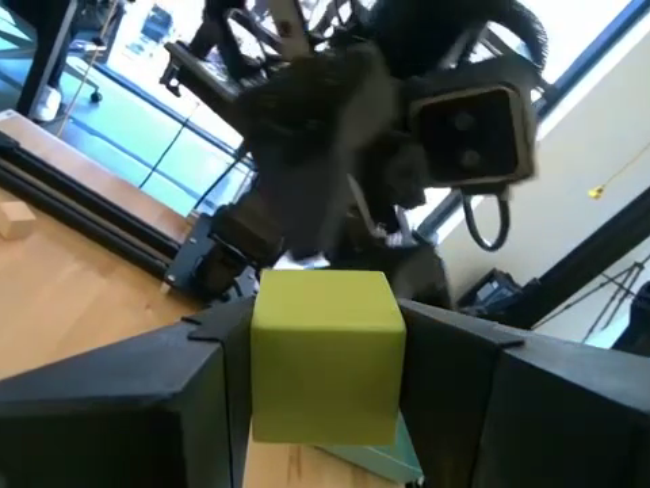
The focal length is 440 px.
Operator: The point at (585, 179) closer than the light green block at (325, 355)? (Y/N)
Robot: N
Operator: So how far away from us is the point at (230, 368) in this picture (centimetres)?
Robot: 7.0 cm
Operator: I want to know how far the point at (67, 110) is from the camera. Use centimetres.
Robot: 193.1 cm
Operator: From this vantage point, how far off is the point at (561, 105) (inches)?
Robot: 95.1 in
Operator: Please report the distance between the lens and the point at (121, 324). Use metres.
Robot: 0.488 m
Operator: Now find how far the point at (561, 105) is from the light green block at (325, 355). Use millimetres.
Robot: 2739 mm
